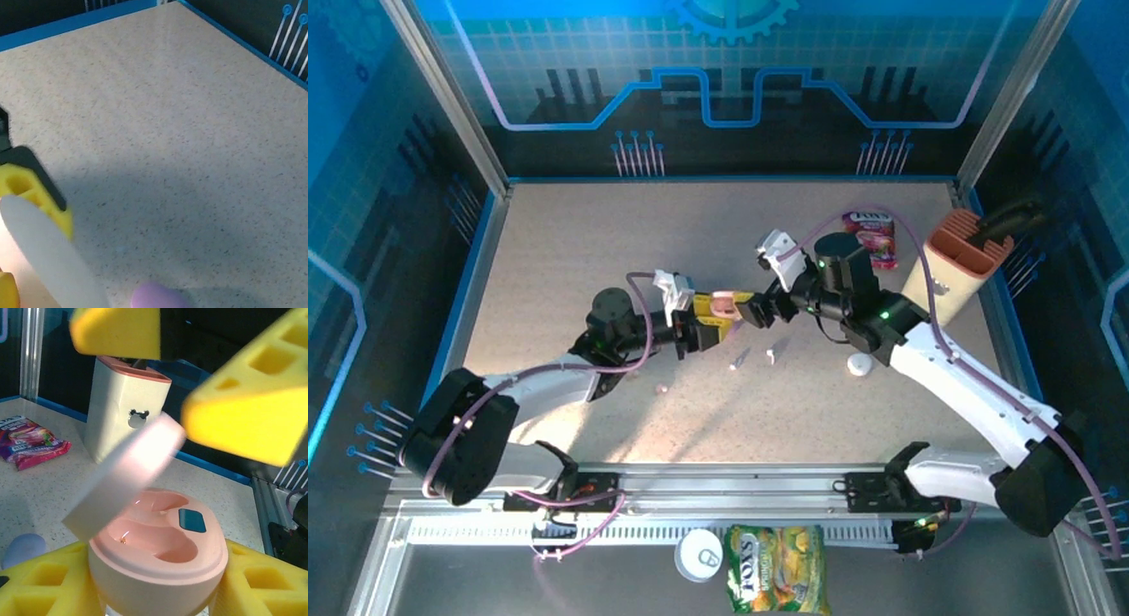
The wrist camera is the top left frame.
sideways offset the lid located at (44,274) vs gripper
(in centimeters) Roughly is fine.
Left 4 centimeters.

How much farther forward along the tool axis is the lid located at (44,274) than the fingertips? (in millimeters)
7 millimeters.

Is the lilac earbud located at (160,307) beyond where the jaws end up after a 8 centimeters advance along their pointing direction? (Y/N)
Y.

